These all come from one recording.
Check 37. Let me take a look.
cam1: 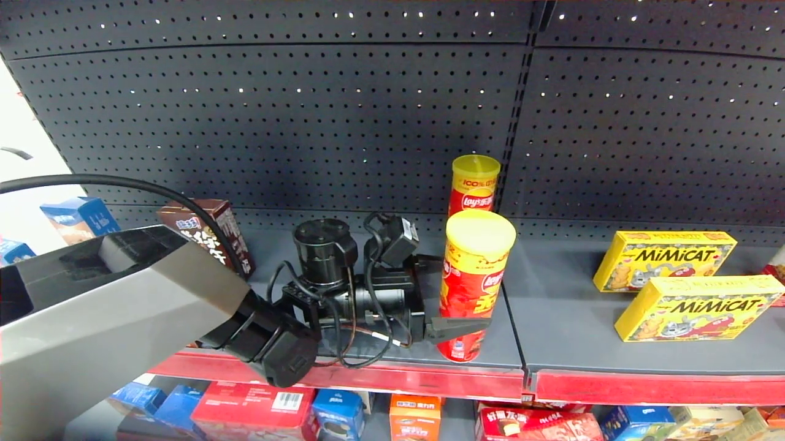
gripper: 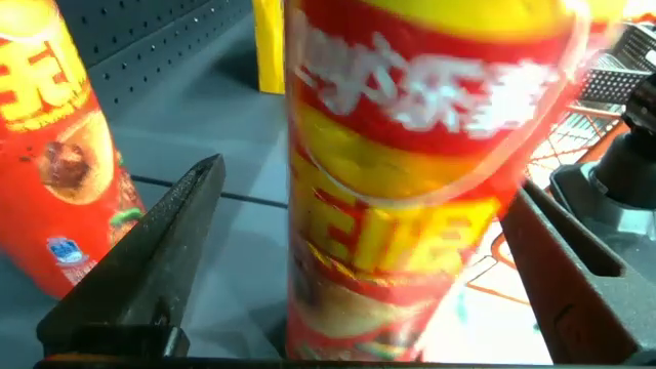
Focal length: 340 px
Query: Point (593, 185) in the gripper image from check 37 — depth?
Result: 45.6 cm
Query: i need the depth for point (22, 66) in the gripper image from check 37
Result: 12.1 cm
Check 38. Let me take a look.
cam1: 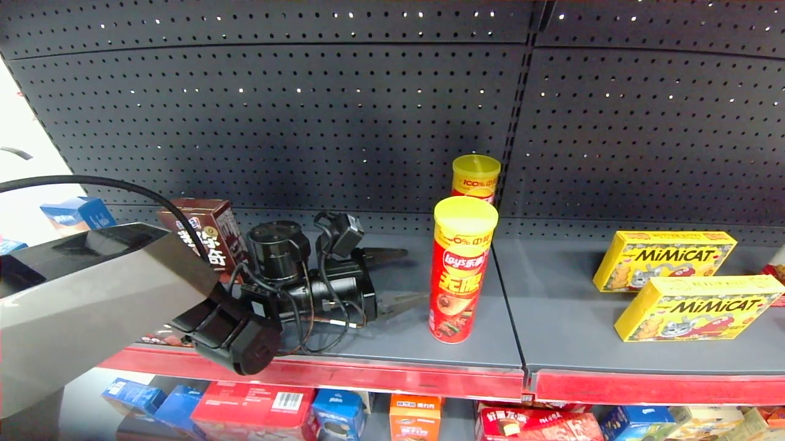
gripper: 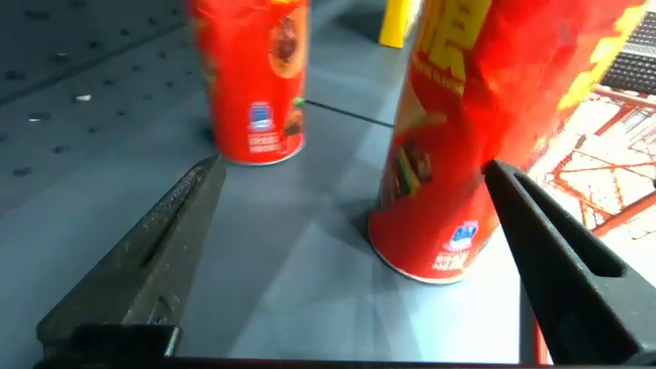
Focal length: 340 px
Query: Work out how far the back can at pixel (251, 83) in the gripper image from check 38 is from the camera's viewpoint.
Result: 19.7 cm
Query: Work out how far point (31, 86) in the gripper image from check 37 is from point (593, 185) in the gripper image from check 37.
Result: 58.2 cm
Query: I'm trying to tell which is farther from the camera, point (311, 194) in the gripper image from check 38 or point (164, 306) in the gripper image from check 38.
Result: Point (311, 194) in the gripper image from check 38
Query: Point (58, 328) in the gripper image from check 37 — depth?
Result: 6.1 cm
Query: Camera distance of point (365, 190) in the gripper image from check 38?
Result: 23.1 cm
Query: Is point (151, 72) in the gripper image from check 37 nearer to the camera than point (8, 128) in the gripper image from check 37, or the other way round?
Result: Point (8, 128) in the gripper image from check 37
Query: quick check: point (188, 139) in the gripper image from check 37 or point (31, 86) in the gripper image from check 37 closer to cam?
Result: Point (31, 86) in the gripper image from check 37
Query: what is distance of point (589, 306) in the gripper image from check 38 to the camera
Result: 7.5 cm
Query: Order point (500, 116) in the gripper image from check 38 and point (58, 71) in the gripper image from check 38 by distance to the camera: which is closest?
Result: Point (500, 116) in the gripper image from check 38
